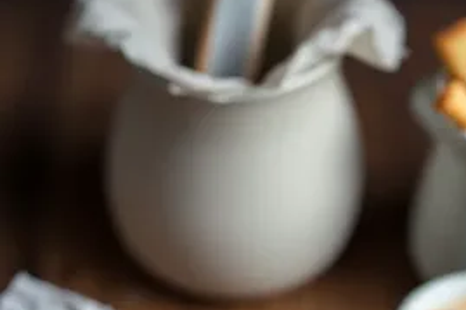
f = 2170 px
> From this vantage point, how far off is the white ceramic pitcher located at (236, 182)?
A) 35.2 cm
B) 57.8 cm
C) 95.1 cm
C) 95.1 cm
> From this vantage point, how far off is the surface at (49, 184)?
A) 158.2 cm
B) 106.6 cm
B) 106.6 cm
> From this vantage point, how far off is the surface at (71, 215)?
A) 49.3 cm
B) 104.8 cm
B) 104.8 cm
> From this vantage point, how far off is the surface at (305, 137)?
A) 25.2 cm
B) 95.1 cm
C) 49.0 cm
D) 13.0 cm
B) 95.1 cm
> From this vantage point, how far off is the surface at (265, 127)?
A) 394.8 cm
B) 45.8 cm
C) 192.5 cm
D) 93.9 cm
D) 93.9 cm
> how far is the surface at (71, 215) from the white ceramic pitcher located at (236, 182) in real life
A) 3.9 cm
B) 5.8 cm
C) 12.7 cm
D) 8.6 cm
C) 12.7 cm
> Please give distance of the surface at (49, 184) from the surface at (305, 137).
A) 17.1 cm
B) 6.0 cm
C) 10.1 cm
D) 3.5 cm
A) 17.1 cm
